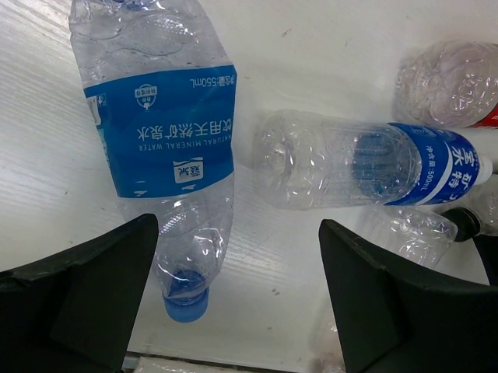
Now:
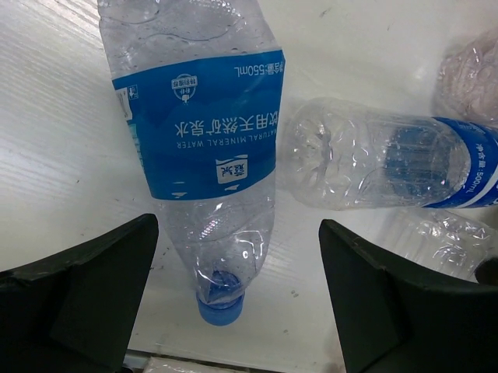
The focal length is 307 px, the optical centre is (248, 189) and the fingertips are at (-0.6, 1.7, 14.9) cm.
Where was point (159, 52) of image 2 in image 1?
[125, 65]
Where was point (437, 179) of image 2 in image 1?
[392, 178]
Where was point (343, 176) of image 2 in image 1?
[304, 179]
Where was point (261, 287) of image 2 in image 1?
[241, 286]
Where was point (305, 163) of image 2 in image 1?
[273, 169]
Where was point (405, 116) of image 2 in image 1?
[364, 123]
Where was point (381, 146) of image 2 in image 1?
[336, 151]
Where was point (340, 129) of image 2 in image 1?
[298, 137]
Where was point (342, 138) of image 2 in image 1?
[300, 145]
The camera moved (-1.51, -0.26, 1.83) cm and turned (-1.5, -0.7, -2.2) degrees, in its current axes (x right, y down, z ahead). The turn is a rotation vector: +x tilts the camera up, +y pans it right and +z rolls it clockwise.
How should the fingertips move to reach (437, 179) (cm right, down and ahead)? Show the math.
Match in image 1: (392, 178)
Lens distortion: small
Without the rotation = (392, 178) rotated by (1.5, 0.7, 2.2) degrees = (397, 176)
Shift in x = 397 - 437 = -40 px
Pixels from centre = 397 - 248 = 149 px
Depth = (focal length * move right - pixels from centre * move ahead) / shift = (307 * (-1.51) - 149 * 1.83) / (-40) = (-463.57 - 272.67) / (-40) = -736.24 / (-40) = 18.4 cm
Right of the camera ≈ 11.5 cm
Down from the camera ≈ -0.6 cm
Offset = (right, down, depth) - fingertips = (11.5, -0.6, 18.4) - (-0.6, 1.7, 14.9) = (12.1, -2.3, 3.5) cm
If I closed now, would that point be between the fingertips? no
